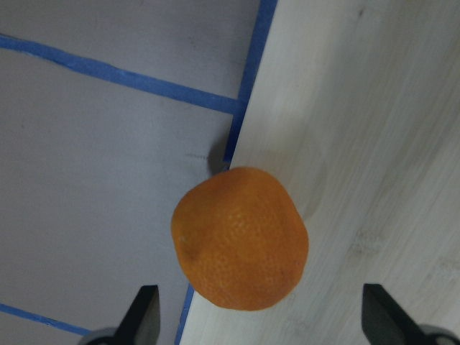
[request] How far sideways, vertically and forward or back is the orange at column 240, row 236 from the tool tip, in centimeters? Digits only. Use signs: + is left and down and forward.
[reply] [0.8, -2.9, -0.3]
